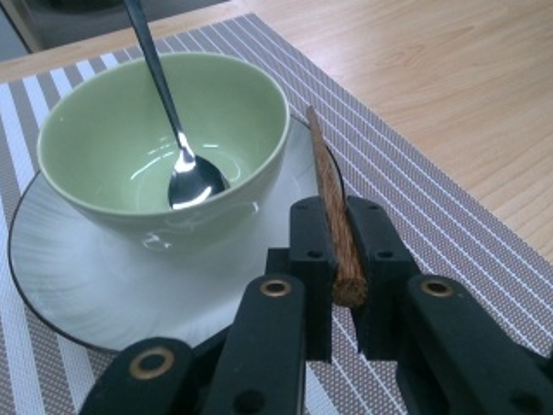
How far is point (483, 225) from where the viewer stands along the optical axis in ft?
0.770

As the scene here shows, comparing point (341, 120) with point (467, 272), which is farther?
point (341, 120)

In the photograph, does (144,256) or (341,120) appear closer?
(144,256)

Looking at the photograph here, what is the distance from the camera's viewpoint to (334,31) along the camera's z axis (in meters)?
0.386

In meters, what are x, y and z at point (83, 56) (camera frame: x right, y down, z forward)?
(-0.185, -0.146, 0.370)

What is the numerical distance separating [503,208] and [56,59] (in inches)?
16.12

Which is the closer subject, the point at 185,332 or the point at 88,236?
the point at 185,332

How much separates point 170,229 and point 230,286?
0.183ft

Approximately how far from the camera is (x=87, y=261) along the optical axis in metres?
0.216

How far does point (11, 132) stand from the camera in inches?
11.99

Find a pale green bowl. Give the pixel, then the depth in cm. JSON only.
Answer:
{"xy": [102, 130], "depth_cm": 21.9}

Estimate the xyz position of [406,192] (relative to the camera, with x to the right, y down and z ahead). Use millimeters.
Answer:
(90, -10, 253)

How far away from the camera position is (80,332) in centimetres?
17.1

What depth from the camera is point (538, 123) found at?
293 millimetres

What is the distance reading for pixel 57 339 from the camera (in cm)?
20.1

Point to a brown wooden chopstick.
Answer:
(327, 170)

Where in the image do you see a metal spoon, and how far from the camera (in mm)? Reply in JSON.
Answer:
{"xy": [196, 184], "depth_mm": 207}

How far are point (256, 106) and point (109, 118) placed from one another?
85mm

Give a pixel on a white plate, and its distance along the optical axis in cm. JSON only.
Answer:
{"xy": [66, 277], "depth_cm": 20.6}

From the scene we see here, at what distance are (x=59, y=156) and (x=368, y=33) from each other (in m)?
0.321

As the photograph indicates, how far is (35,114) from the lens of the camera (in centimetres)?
31.6
